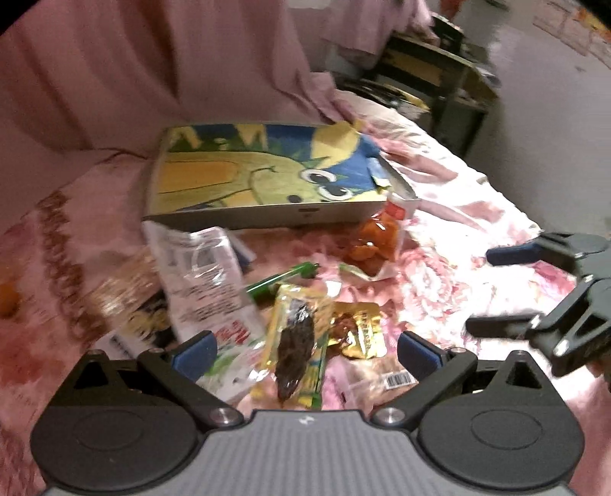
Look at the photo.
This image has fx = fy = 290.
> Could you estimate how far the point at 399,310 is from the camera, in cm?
The depth is 30.9 cm.
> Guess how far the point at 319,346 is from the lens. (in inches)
That's 9.2 in.
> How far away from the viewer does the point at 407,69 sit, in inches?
The depth is 30.7 in.
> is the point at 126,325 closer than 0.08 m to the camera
No.
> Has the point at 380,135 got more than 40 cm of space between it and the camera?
Yes.
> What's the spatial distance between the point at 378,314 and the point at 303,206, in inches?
Best guess: 5.6 in.
